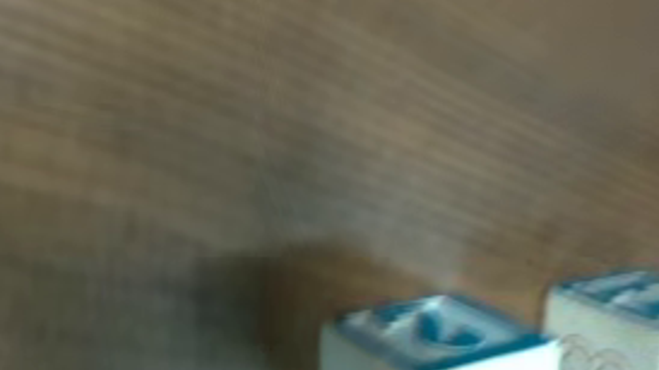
Estimate, in the real 3D scene, the distance from the surface at 73,349 to the surface at 102,42.
Answer:
0.047 metres
distance camera the surface at 583,255
Answer:
0.173 metres
How far does the surface at 133,92 lie from the point of view of this shot?
Answer:
0.116 metres
checking depth order, the surface at 542,27 or the surface at 128,289 nearer the camera?
Answer:
the surface at 128,289
